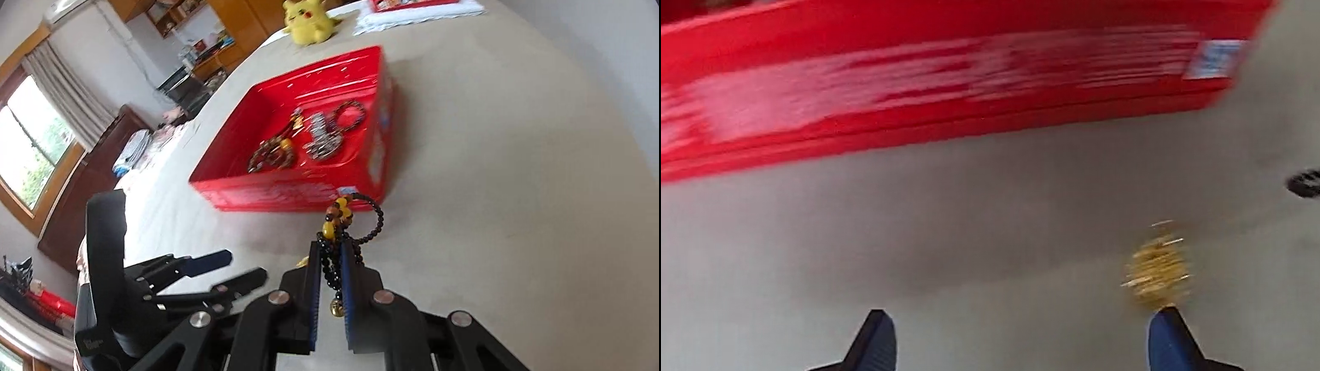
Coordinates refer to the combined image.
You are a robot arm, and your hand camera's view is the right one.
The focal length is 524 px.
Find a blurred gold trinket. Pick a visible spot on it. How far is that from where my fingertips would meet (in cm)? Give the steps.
Where the fingertips would meet: at (1021, 317), depth: about 13.1 cm
Blurred gold trinket: at (1159, 268), depth: about 15.7 cm
Ahead = object depth - fingertip depth = 15.7 - 13.1 = 2.6 cm
Right of the fingertips: about 4.3 cm
Down from the fingertips: about -0.8 cm
Distance = sqrt(ahead^2 + right^2 + down^2) = sqrt(2.6^2 + 4.3^2 + (-0.8)^2) = 5.1 cm
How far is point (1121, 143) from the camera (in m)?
0.182
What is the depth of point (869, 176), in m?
0.164
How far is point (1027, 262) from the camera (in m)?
0.156
